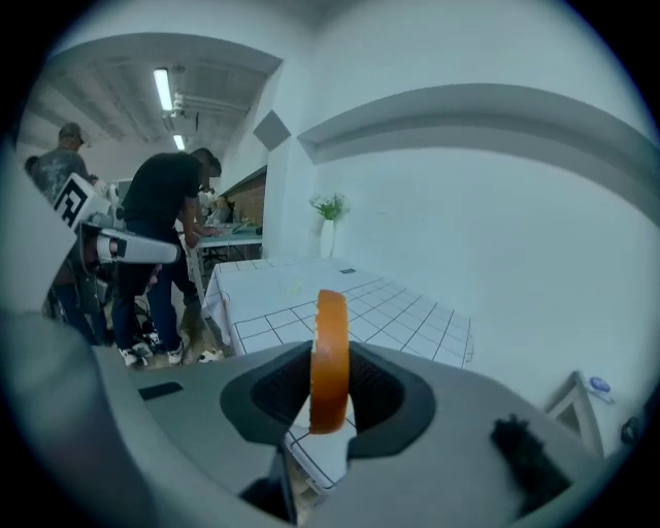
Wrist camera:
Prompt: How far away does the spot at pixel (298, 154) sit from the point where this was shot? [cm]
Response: roughly 87.9 cm

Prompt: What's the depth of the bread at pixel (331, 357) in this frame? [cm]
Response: roughly 8.5 cm

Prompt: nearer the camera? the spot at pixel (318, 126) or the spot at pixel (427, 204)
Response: the spot at pixel (427, 204)

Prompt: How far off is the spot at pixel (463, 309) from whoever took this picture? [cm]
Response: roughly 45.1 cm

